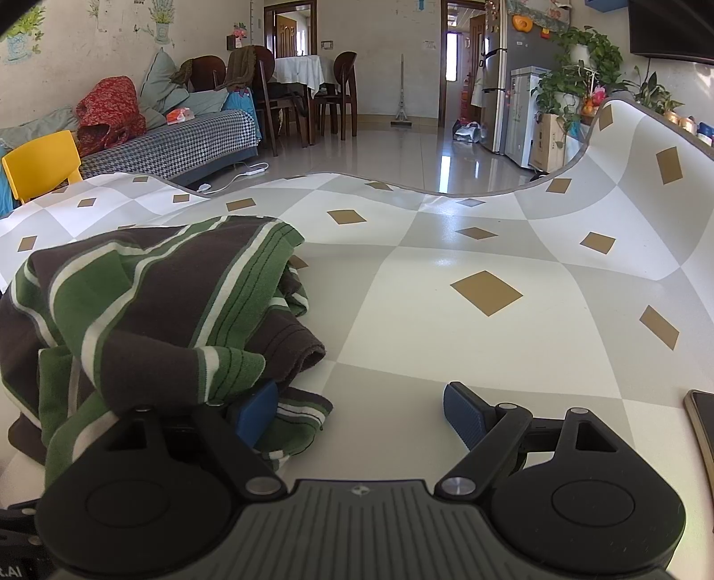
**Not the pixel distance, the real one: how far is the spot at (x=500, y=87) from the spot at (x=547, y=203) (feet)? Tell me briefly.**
Just about 8 ft.

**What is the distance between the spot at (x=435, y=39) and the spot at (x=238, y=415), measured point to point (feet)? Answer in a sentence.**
It's about 16 ft.

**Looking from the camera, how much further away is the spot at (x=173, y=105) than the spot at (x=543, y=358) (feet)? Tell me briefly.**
Roughly 5 ft farther from the camera.

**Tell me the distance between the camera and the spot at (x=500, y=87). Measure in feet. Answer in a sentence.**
It's about 7 ft away.

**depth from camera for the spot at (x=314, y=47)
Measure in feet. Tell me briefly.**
Close to 12 ft.

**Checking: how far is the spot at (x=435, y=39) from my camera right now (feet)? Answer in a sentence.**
That's 11 ft.

